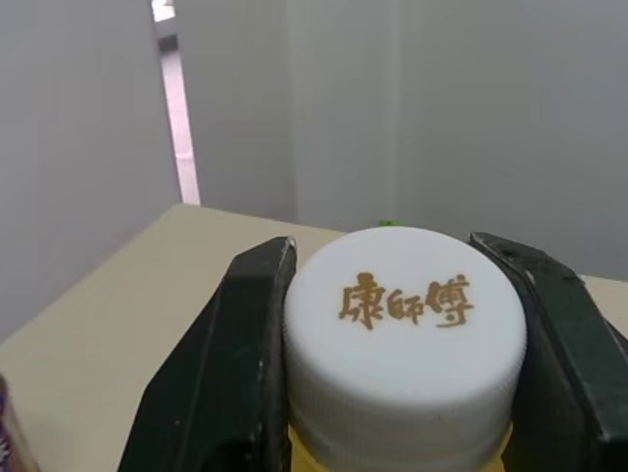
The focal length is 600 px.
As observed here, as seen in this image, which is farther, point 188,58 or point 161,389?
point 188,58

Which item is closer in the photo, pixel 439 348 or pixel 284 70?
pixel 439 348

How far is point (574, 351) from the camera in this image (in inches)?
2.56

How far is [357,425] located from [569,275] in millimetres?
33

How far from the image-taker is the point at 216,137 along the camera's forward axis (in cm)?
98.4

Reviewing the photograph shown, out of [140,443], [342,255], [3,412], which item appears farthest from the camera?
[3,412]

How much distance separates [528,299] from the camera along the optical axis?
0.07 meters

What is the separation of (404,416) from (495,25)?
83.2cm

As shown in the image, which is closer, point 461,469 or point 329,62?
point 461,469

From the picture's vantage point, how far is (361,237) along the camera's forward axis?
8.6 cm

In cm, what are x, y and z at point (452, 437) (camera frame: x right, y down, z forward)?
(1.6, 2.3, 6.9)

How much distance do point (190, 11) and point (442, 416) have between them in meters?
0.92

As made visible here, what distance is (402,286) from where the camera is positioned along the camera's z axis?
78 millimetres

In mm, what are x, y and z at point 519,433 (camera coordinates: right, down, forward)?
(25, 24, 75)

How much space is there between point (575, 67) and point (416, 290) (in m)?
0.83

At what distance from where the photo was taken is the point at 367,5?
0.82 metres

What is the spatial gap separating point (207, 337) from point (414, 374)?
0.078ft

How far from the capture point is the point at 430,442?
0.227ft

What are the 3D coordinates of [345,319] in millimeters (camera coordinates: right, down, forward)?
(4, 10, 74)

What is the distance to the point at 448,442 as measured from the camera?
0.228 feet

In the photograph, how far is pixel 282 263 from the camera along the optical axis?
84 mm

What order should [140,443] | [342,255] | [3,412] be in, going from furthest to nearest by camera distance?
[3,412]
[342,255]
[140,443]
